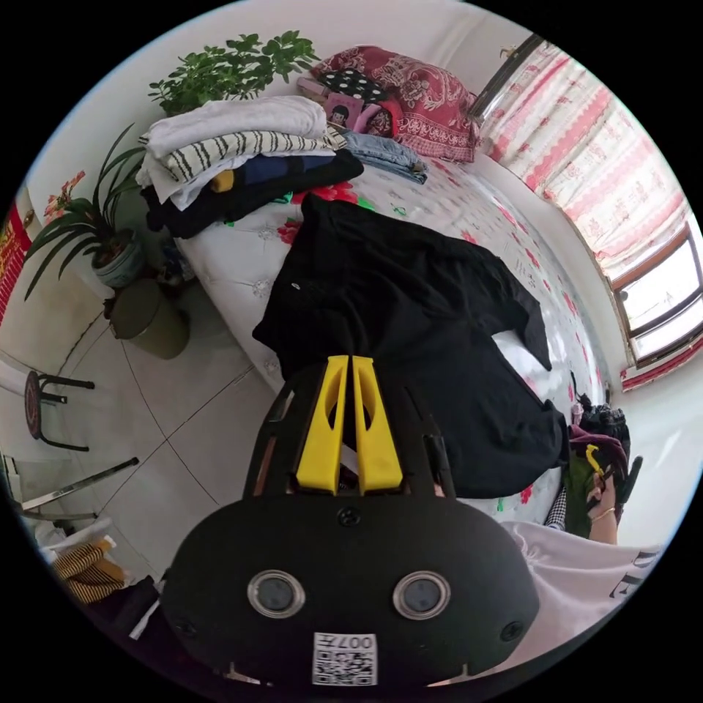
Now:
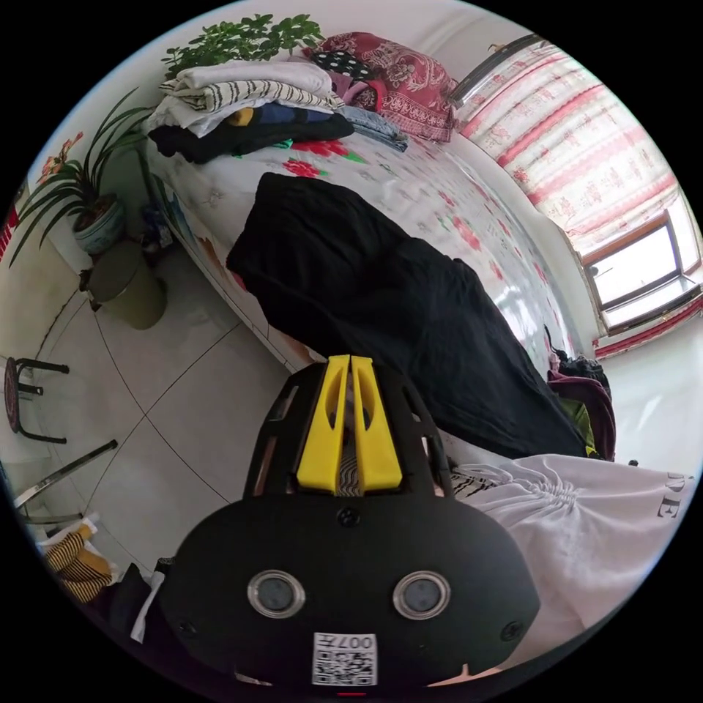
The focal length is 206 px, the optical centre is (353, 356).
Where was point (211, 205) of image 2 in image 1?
[205, 283]
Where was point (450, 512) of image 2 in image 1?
on the gripper
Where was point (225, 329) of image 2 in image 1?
[245, 362]
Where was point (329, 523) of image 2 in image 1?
on the gripper
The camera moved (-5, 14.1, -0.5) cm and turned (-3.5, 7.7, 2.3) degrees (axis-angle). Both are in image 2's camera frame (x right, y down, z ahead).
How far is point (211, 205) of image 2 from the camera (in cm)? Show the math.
Match in image 1: (205, 283)
Lens distortion: too large to triangulate
Depth by eye: about 26.3 cm
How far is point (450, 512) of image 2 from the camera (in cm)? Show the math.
Match in image 1: it moves with the camera, so can't triangulate
Depth by eye: about 4.6 cm
